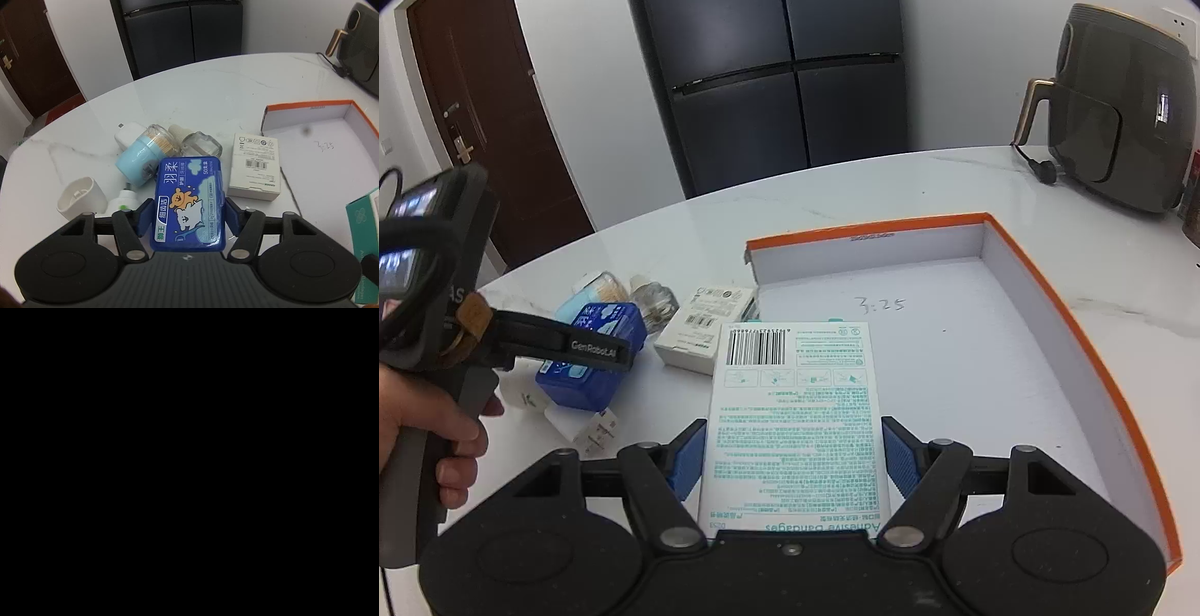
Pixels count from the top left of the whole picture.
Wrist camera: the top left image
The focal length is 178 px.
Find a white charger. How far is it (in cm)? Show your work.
Position in the image: (128, 136)
Edge pixels: (117, 144), (138, 123)
Size in pixels = √((138 - 117)² + (144 - 123)²) = 30 px
Actual size ≈ 4.0 cm
Distance = focal length · actual size / size in pixels = 178 · 4.0 / 30 = 23.7 cm
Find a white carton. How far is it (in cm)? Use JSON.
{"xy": [256, 170], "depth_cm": 18.6}
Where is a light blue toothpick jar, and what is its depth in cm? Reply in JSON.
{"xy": [140, 161], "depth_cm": 18.8}
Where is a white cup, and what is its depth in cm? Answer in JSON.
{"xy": [80, 199], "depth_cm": 14.6}
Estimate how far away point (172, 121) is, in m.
0.272
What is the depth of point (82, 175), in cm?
23.3
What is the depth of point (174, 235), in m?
0.122
